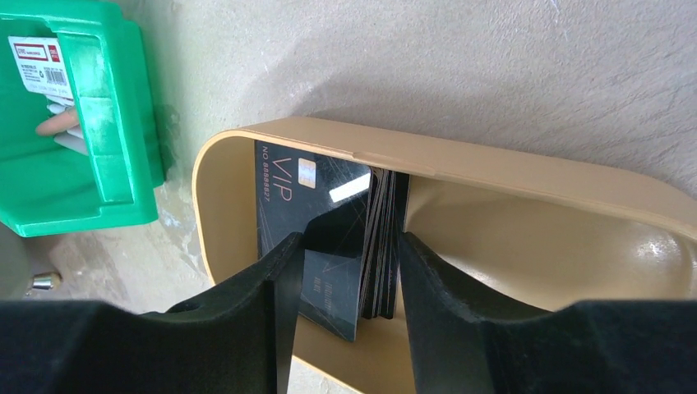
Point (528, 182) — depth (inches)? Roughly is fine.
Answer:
3
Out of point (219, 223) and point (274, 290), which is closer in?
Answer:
point (274, 290)
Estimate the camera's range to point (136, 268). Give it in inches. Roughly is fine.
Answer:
13
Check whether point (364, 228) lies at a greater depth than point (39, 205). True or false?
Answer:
false
